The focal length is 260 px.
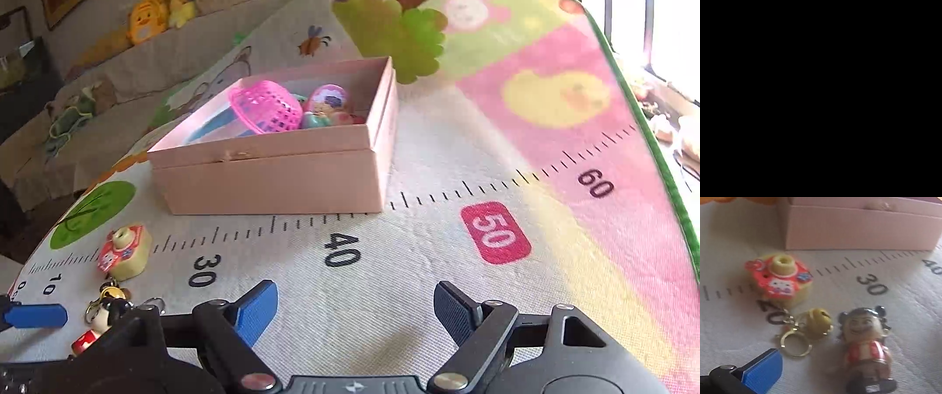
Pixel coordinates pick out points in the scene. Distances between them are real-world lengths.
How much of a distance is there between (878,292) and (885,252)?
0.079 metres

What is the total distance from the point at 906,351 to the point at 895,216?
0.515 feet

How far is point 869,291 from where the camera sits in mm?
240

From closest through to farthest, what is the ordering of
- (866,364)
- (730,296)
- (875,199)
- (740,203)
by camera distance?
(866,364)
(730,296)
(875,199)
(740,203)

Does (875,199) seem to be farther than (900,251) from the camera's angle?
No

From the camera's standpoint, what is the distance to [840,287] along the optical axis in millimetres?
239

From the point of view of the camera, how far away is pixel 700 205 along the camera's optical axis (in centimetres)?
32.7

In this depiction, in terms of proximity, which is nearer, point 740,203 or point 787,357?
point 787,357

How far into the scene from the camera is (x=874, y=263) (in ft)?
0.909

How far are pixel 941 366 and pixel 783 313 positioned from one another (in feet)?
0.436

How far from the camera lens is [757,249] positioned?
0.267m

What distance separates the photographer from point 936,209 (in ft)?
0.910

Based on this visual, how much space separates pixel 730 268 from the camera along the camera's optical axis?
0.238 m

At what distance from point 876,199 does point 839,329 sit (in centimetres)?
14.5

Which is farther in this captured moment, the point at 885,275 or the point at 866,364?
the point at 885,275

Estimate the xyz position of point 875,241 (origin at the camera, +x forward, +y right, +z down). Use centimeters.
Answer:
(29.1, 6.3, -6.3)

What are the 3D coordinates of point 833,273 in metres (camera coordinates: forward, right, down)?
(0.253, 0.013, -0.021)

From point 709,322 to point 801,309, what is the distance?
75 millimetres

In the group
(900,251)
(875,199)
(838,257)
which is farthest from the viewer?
(900,251)

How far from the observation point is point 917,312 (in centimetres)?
22.6

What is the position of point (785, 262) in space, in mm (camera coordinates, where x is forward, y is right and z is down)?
(218, -31, -28)

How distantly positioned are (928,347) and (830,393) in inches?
3.70

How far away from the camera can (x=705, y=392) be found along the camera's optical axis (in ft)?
0.296
